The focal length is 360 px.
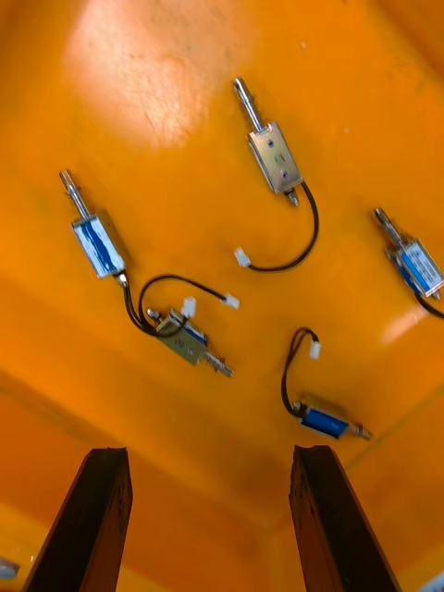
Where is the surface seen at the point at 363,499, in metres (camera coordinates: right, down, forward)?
(0.093, 0.131, 0.222)

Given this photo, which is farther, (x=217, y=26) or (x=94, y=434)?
(x=94, y=434)

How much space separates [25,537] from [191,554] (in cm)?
9.4

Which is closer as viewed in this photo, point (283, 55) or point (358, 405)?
point (283, 55)

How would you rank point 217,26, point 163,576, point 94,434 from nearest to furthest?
point 217,26, point 163,576, point 94,434

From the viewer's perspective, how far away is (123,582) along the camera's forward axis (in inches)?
7.07

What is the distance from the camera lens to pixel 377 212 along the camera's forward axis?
0.596ft

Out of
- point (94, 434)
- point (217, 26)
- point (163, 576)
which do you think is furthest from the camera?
point (94, 434)

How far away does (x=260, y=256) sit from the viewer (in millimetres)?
196

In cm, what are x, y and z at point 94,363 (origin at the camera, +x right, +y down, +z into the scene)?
(-7.0, 4.5, 21.4)

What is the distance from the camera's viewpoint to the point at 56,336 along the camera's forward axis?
0.207 meters

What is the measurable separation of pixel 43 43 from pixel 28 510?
215mm

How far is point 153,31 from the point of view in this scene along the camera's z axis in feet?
0.531

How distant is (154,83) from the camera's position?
0.553 ft

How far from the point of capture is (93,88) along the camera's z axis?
0.168 metres

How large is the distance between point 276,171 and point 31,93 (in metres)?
0.120

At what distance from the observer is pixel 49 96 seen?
16.9 cm

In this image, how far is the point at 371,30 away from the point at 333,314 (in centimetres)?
14.0

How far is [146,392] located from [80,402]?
0.042m

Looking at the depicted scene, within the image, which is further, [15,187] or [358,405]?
[358,405]

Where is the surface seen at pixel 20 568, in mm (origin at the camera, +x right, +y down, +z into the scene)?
(-132, 193, 247)

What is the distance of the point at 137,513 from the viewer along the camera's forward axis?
0.675 feet

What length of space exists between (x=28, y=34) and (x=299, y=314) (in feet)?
0.622
